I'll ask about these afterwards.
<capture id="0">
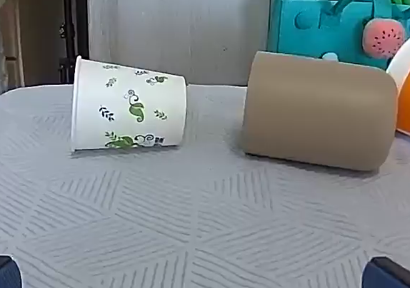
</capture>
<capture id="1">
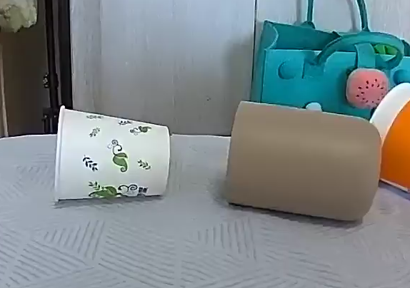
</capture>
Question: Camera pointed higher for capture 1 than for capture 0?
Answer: yes

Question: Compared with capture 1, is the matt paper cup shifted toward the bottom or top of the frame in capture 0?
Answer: top

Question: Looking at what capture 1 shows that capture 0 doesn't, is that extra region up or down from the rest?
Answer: up

